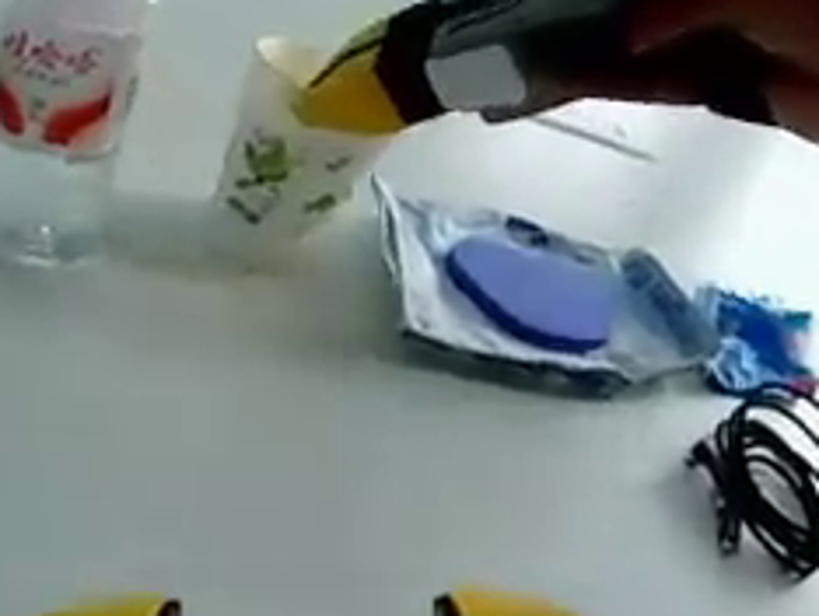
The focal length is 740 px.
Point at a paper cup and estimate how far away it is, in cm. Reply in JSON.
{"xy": [292, 169], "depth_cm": 30.3}
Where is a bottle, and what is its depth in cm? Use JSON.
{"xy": [82, 1], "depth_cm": 21.4}
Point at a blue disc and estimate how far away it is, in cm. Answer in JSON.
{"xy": [547, 299], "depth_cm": 37.8}
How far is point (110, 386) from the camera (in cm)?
26.0
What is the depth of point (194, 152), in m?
0.387
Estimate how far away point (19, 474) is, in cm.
22.0
